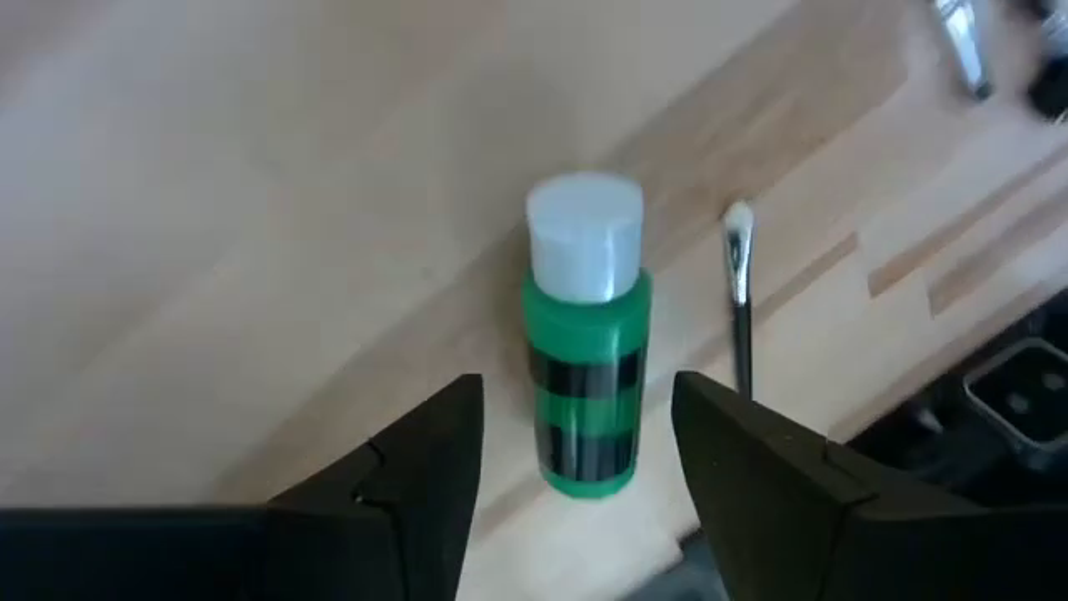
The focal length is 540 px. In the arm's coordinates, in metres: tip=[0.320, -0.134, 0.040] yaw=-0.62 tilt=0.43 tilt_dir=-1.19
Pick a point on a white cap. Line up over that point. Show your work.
White cap: at (584, 231)
Where the gripper would land: (548, 341)
Error right in the picture ≈ 0.008 m
Error up in the picture ≈ 0.027 m
Picture right, in the arm's axes = (cos(yaw), sin(yaw)) = (cos(-0.62), sin(-0.62)) = (0.814, -0.581)
Picture up, in the arm's axes = (-sin(yaw), cos(yaw)) = (0.581, 0.814)
Move = error right × picture right + error up × picture up = 0.008 × (0.814, -0.581) + 0.027 × (0.581, 0.814) = (0.022, 0.017) m
New position = tip + move = (0.320, -0.134) + (0.022, 0.017) = (0.342, -0.117) m
Distance to move = √(0.022² + 0.017²) = 0.028 m
Lined up to begin with (within 0.02 m)? 0.028 ≥ 0.02, so no
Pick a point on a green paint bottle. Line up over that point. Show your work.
Green paint bottle: at (584, 376)
Where the gripper would land: (548, 341)
Error right in the picture ≈ 0.007 m
Error up in the picture ≈ -0.008 m
Picture right, in the arm's axes = (cos(yaw), sin(yaw)) = (cos(-0.62), sin(-0.62)) = (0.814, -0.581)
Picture up, in the arm's axes = (-sin(yaw), cos(yaw)) = (0.581, 0.814)
Move = error right × picture right + error up × picture up = 0.007 × (0.814, -0.581) + (-0.008) × (0.581, 0.814) = (0.001, -0.011) m
New position = tip + move = (0.320, -0.134) + (0.001, -0.011) = (0.321, -0.145) m
Distance to move = √(0.001² + (-0.011)²) = 0.011 m
Lined up to begin with (within 0.02 m)? 0.011 < 0.02, so yes
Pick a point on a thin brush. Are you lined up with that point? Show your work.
Thin brush: at (738, 309)
Where the gripper would land: (548, 341)
Error right in the picture ≈ 0.083 m
Error up in the picture ≈ -0.028 m (as if seen from straight overhead; perspective puts the point's pixel above the landing spot)
Picture right, in the arm's axes = (cos(yaw), sin(yaw)) = (cos(-0.62), sin(-0.62)) = (0.814, -0.581)
Picture up, in the arm's axes = (-sin(yaw), cos(yaw)) = (0.581, 0.814)
Move = error right × picture right + error up × picture up = 0.083 × (0.814, -0.581) + (-0.028) × (0.581, 0.814) = (0.051, -0.071) m
New position = tip + move = (0.320, -0.134) + (0.051, -0.071) = (0.371, -0.205) m
Distance to move = √(0.051² + (-0.071)²) = 0.087 m
Lined up (within 0.02 m)? 0.087 ≥ 0.02, so no
